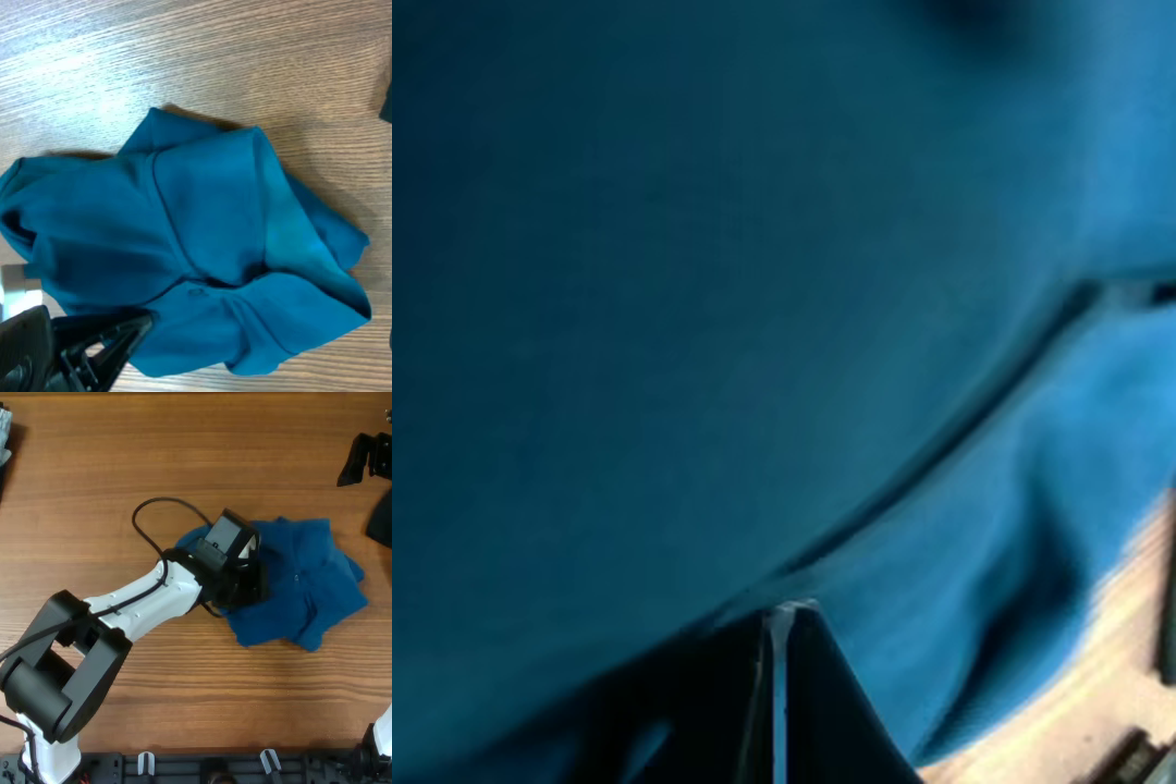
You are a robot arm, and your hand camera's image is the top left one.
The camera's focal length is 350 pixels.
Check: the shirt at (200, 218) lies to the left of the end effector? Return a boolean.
true
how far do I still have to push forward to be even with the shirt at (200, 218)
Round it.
Around 17 cm to go.
